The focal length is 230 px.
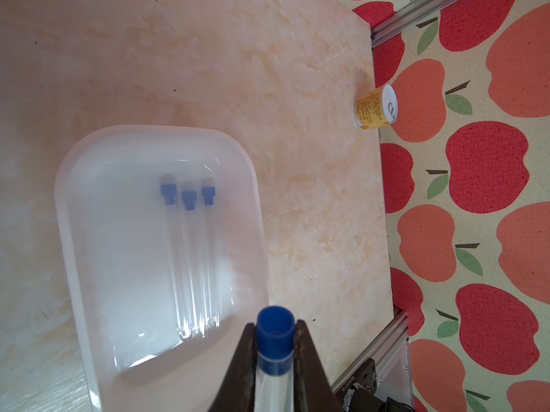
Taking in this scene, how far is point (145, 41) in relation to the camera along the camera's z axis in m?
0.24

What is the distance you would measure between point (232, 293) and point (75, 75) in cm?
26.6

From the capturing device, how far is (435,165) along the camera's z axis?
0.58 meters

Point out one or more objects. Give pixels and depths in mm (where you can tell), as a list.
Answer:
- white tray [65, 214]: 147 mm
- clear test tube [273, 370]

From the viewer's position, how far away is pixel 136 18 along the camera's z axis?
23.3 centimetres

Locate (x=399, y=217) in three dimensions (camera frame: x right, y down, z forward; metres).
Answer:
(0.349, 0.030, 0.661)

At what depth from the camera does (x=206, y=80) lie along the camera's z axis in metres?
0.28

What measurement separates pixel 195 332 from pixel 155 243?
109 millimetres

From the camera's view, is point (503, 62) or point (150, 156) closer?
point (150, 156)

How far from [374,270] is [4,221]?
1.976ft

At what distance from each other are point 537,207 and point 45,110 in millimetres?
766

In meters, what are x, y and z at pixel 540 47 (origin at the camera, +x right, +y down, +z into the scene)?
(0.496, -0.278, 0.439)

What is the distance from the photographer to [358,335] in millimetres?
504

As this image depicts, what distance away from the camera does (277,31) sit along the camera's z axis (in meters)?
0.37

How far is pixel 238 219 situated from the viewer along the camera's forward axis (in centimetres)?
27.5

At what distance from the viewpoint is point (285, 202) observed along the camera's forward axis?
36.9 centimetres
